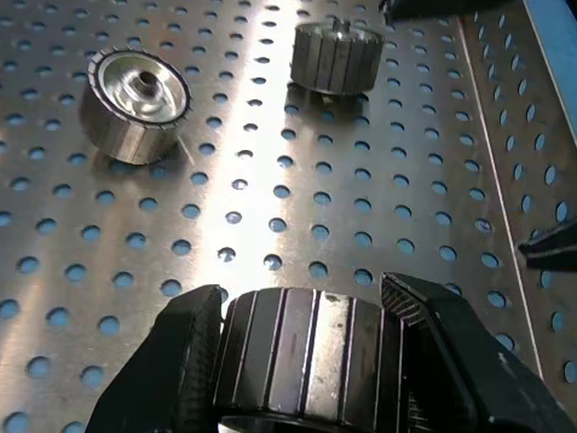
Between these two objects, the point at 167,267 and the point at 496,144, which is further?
the point at 496,144

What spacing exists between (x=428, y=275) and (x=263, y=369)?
129 millimetres

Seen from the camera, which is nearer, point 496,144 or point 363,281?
point 363,281

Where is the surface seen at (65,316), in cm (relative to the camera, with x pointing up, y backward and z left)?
(-3.5, -16.1, 7.8)

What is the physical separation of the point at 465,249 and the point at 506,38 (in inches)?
5.57

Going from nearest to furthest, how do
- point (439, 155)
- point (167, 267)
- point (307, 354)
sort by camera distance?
point (307, 354) < point (167, 267) < point (439, 155)

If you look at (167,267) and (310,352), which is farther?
(167,267)

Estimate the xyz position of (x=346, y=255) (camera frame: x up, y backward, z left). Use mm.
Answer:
(-16, -192, -23)

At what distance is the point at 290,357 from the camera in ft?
0.264

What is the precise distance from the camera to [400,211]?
0.211 meters

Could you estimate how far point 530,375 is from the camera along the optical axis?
7.0cm

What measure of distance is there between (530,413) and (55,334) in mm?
147

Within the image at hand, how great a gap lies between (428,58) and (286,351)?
231 millimetres

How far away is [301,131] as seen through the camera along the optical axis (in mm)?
226

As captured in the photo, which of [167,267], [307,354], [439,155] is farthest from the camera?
[439,155]

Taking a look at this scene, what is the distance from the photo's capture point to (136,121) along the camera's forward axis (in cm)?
18.2

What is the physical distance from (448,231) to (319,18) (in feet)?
0.476

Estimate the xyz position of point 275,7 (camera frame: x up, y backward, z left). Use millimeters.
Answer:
(121, -277, 8)

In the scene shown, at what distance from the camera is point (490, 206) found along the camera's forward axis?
216mm

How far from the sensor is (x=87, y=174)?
7.72 inches

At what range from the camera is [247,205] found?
19.9cm

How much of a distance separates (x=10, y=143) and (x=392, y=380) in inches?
7.49

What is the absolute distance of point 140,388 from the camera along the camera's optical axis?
2.65 inches
